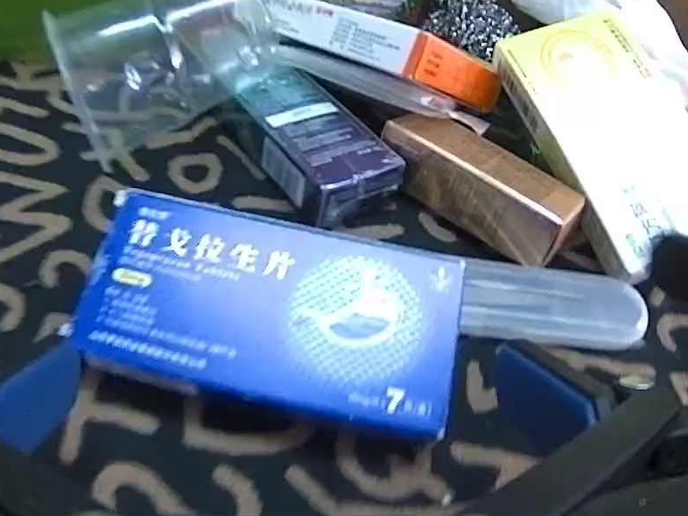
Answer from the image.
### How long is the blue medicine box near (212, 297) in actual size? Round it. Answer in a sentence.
My estimate is 11 cm.

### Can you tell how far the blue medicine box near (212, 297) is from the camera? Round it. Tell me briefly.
18 cm, roughly.

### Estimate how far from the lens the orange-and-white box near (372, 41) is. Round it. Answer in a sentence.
The depth is 25 cm.

